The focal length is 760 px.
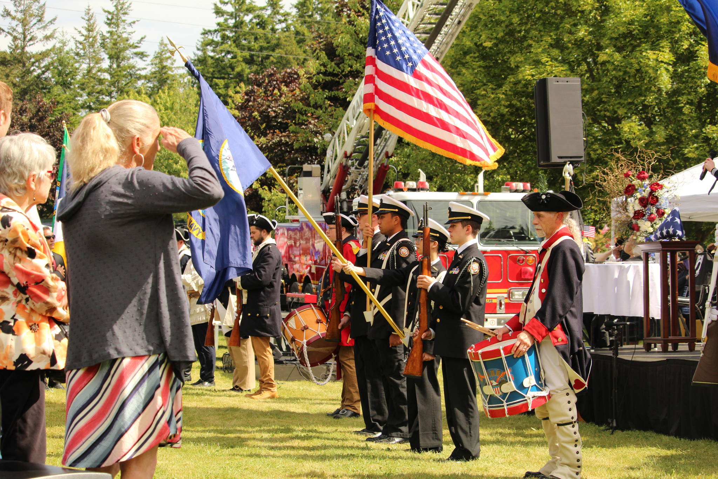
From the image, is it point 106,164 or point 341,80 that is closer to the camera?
point 106,164

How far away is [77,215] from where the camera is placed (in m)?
2.98

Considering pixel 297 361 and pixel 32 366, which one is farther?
pixel 297 361

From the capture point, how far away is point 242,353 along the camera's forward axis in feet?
33.6

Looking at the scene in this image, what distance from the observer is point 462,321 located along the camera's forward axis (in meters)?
6.13

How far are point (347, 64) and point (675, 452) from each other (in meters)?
23.7

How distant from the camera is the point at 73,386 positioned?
296cm

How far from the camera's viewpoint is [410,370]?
6.25 metres

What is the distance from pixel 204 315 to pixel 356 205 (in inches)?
160

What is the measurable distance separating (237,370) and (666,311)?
5.59 meters

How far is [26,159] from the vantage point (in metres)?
3.77

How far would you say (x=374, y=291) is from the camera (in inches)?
294

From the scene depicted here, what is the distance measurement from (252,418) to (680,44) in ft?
57.1

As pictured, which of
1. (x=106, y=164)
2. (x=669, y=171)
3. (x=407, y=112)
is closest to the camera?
(x=106, y=164)

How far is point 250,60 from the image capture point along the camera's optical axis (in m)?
61.5

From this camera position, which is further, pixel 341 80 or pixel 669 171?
pixel 341 80

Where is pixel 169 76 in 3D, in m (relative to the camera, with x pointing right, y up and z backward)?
(-17.14, 14.74, -68.62)

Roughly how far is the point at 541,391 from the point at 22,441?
3218mm

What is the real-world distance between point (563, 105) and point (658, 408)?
3887 mm

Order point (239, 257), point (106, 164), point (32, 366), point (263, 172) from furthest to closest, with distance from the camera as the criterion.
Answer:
point (263, 172) > point (239, 257) > point (32, 366) > point (106, 164)

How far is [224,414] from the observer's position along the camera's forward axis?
8500mm

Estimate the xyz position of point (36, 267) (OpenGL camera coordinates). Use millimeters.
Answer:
(-1542, -136, -3623)

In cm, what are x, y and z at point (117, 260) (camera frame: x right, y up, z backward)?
(-94, -8, -294)
